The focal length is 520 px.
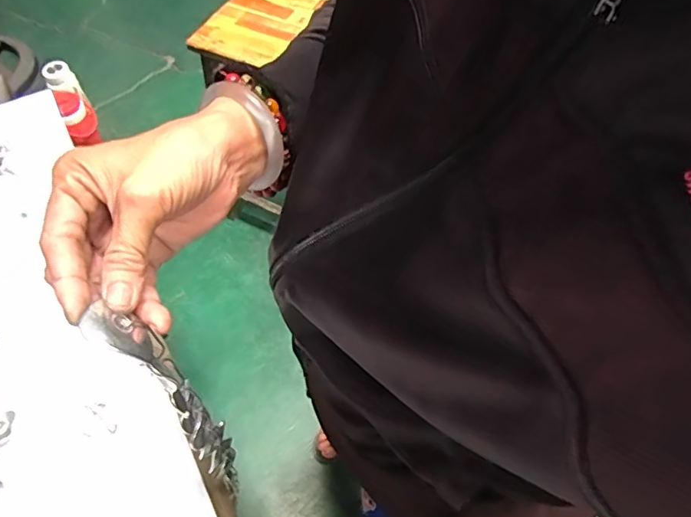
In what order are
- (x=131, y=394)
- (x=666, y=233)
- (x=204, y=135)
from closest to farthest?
(x=666, y=233)
(x=204, y=135)
(x=131, y=394)

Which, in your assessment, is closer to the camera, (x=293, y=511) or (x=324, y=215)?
(x=324, y=215)

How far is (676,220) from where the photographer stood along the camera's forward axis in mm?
147

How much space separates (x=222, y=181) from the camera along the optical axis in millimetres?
272

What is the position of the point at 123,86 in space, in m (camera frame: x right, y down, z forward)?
(-0.839, -0.650, 1.935)

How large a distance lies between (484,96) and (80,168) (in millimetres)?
182

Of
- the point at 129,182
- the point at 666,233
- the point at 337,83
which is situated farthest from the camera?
the point at 337,83

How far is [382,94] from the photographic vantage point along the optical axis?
10.43 inches

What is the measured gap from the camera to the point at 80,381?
510 millimetres

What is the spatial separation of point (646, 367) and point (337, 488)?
1.154 m

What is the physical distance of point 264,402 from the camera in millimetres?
1271

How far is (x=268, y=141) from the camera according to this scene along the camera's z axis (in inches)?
11.31

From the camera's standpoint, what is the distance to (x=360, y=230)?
10.07 inches

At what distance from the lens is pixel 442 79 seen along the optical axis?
0.232m

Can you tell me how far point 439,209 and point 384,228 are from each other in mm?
29

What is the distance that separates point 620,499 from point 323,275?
15.4 cm

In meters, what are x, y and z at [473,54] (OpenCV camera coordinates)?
(0.049, -0.079, 0.213)

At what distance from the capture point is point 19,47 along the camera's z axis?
6.235 ft

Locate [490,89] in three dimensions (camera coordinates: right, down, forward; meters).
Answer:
(0.056, -0.065, 0.212)

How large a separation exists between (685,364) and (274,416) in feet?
3.931

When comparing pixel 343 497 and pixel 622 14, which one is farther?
pixel 343 497

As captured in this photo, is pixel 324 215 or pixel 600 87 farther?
pixel 324 215

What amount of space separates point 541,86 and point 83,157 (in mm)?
200
